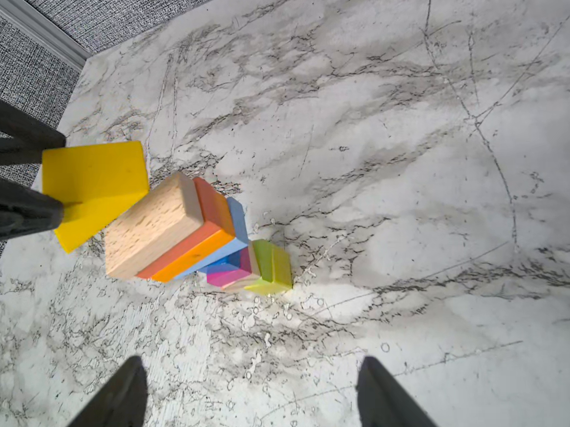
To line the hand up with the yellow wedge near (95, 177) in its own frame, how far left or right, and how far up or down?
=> 64 millimeters left, 30 millimeters up
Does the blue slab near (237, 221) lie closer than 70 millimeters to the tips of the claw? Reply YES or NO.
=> NO
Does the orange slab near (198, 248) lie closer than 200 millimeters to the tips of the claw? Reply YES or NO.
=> YES
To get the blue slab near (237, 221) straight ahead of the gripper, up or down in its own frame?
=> down
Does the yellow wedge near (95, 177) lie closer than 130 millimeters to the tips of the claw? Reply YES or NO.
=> YES
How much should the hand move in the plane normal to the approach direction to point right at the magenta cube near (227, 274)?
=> 15 millimeters left, 62 millimeters down
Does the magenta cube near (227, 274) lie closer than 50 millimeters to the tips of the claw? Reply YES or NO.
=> NO
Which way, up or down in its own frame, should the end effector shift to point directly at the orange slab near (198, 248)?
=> down
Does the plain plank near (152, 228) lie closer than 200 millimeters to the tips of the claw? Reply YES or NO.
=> YES
